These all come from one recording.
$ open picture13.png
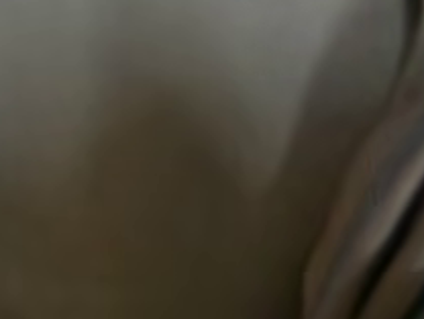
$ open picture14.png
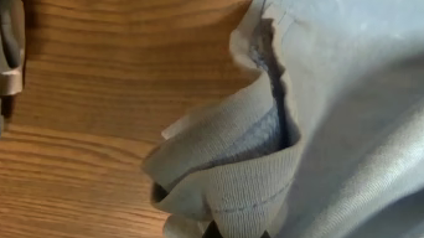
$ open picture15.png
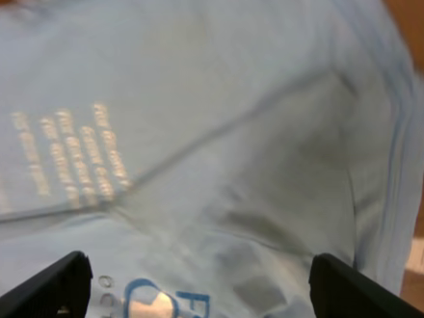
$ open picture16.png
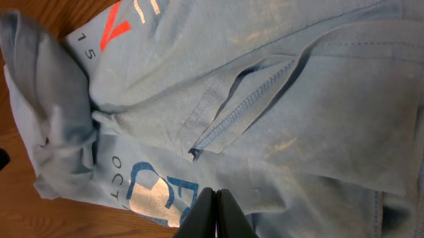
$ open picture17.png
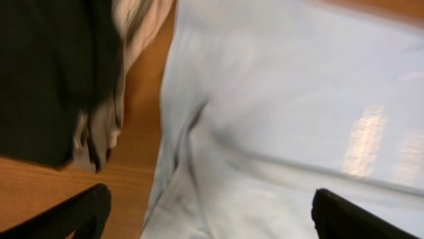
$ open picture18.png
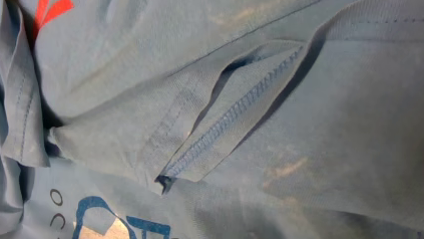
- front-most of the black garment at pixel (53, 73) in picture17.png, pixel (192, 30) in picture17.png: the black garment at pixel (53, 73) in picture17.png
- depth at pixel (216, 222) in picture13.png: 110 mm
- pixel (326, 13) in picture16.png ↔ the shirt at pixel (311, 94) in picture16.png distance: 45 mm
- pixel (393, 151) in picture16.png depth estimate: 118 mm
